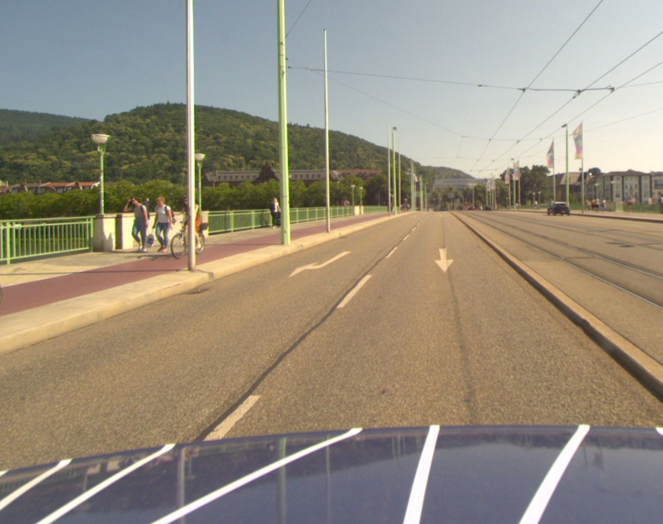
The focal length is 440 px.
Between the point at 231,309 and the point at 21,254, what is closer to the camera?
the point at 231,309

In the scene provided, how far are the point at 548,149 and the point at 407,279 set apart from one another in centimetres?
5331

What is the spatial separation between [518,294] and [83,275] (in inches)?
375

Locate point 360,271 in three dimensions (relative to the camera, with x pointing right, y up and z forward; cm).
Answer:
(83, -23, 1129)

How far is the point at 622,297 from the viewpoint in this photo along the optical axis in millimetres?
6014

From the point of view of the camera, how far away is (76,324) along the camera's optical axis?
712 centimetres

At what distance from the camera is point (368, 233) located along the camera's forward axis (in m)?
24.6

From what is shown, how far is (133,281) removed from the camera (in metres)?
10.4

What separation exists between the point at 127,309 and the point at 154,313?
0.42m

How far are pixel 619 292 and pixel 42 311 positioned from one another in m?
8.98

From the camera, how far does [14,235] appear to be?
41.2 ft

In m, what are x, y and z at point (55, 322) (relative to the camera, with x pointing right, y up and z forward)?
(-3.61, -0.76, 7.31)

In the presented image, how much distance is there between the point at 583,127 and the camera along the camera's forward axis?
41.1m

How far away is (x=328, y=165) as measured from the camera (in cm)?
2175

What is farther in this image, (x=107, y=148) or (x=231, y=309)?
(x=107, y=148)

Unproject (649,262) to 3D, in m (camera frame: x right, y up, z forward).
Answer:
(7.43, -0.10, 9.03)

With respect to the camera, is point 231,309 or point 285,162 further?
point 285,162

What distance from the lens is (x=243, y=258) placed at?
540 inches

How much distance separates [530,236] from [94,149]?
15.1m

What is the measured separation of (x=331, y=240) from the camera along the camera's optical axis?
20.0 meters

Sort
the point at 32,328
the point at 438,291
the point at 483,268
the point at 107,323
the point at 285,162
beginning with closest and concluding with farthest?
the point at 32,328 → the point at 107,323 → the point at 438,291 → the point at 483,268 → the point at 285,162

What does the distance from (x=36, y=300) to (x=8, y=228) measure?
4541 millimetres

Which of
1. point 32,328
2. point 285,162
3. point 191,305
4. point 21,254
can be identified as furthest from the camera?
point 285,162
